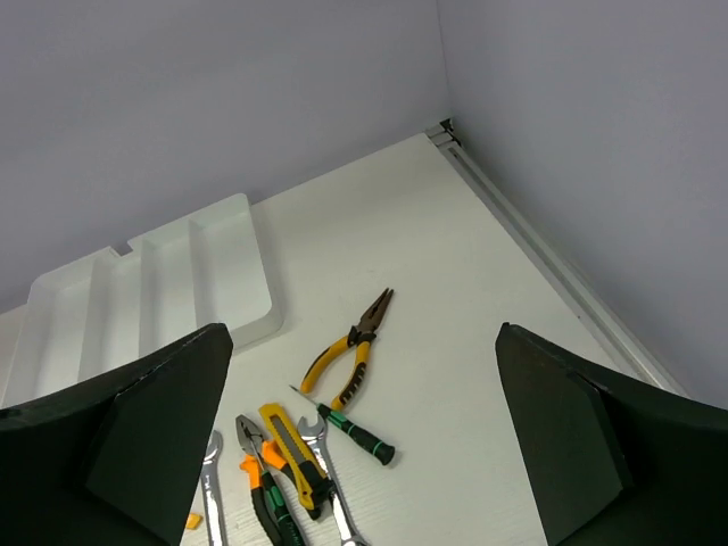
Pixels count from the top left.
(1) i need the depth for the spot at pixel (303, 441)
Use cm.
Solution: 45.7
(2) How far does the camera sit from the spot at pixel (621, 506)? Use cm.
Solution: 7.6
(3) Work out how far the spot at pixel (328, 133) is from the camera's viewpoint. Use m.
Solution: 0.716
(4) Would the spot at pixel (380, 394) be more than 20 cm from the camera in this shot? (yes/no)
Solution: Yes.
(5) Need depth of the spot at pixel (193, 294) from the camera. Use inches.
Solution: 24.4
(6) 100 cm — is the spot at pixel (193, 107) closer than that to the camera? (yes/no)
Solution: Yes.
